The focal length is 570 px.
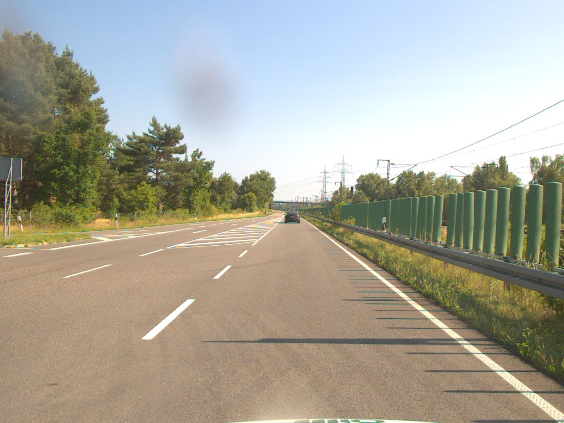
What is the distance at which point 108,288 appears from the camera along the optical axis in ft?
36.9

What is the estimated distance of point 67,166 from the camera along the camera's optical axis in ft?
137

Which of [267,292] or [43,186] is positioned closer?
[267,292]

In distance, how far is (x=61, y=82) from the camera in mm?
53050

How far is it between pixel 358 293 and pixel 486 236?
2759 millimetres

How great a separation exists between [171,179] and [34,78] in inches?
941

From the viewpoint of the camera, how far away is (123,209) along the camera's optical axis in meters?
60.1

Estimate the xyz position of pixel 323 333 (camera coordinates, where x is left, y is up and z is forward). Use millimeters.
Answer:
(-523, -1482, 7227)

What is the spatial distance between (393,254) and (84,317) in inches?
481

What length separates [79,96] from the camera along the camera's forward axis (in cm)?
5017

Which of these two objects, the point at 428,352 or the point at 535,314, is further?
the point at 535,314

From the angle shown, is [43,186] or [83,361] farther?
[43,186]

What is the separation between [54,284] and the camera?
39.1 ft

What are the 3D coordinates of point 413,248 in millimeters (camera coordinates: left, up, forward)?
(-3746, -1008, 16082)

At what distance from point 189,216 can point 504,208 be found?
67035 millimetres

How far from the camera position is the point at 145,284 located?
11881 millimetres

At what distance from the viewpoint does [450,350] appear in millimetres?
6410

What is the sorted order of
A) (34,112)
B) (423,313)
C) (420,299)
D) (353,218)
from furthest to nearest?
(34,112) > (353,218) > (420,299) > (423,313)

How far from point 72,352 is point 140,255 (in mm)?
13249

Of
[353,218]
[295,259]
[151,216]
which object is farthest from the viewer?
[151,216]

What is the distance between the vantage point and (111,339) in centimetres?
691

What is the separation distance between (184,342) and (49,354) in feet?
4.78

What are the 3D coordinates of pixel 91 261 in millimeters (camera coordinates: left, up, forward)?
(5487, -1385, 16761)
